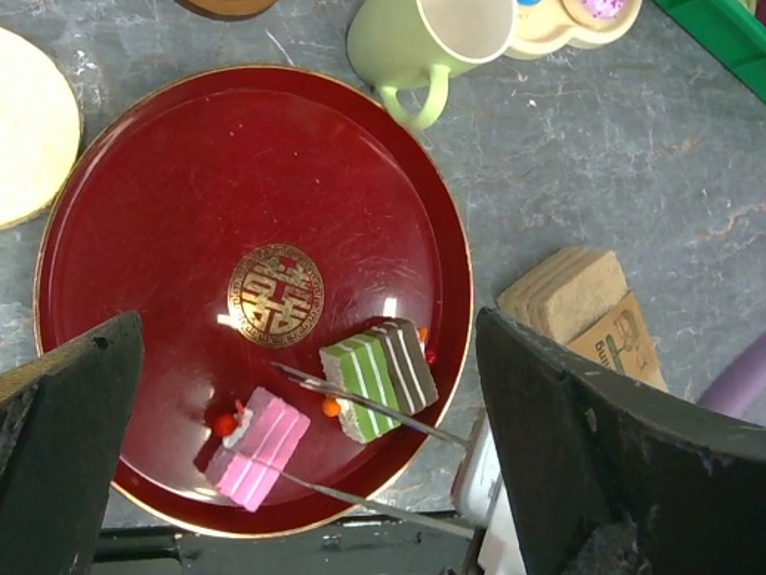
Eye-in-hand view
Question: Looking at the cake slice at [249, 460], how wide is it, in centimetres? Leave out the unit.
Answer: 4.0

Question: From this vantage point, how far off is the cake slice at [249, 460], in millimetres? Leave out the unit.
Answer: 353

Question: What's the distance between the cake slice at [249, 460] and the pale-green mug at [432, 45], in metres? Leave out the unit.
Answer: 0.275

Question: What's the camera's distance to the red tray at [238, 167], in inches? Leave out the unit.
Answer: 15.2

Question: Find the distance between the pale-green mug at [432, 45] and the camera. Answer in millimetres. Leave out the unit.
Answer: 346

